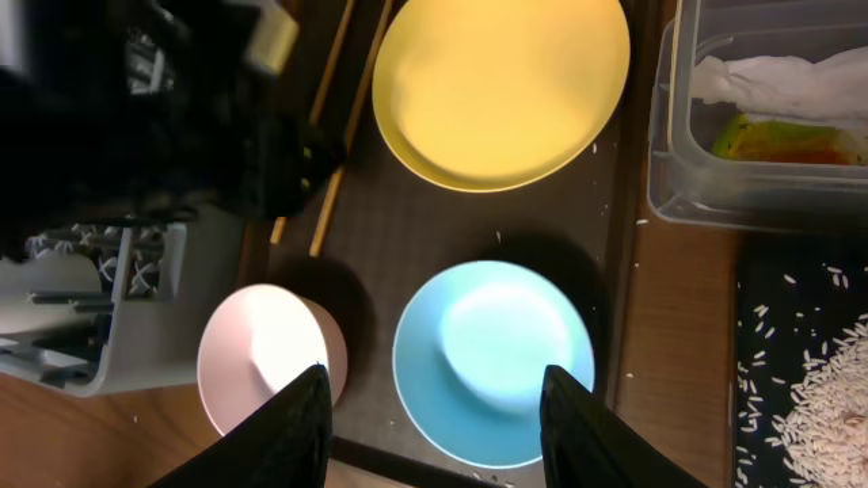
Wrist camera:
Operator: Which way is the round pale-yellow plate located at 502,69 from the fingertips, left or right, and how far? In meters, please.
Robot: Right by 0.052 m.
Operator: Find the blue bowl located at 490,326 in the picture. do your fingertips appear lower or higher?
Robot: Lower.
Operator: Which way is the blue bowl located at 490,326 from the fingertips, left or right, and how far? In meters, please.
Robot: Right by 0.041 m.
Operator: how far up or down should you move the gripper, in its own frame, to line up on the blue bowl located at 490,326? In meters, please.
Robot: Down by 0.110 m.
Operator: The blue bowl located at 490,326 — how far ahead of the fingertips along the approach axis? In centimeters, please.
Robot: 18.4 cm.
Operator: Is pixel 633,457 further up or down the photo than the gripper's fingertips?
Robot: Down.
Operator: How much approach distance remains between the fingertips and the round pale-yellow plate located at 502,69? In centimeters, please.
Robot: 28.0 cm.
